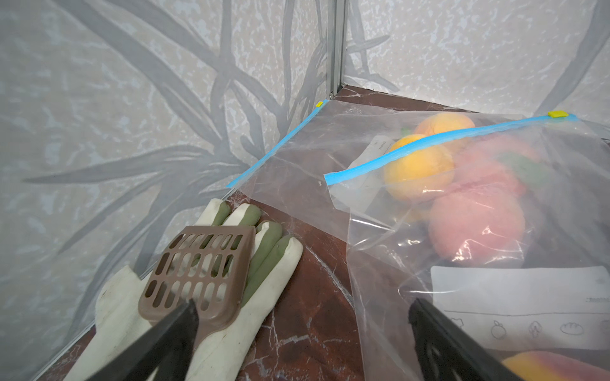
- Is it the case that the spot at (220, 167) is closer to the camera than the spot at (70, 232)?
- No.
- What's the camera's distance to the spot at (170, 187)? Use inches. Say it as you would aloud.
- Eleven inches.
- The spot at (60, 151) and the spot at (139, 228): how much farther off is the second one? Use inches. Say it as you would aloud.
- Three inches.
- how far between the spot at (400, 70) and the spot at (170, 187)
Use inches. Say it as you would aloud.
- Nineteen inches.
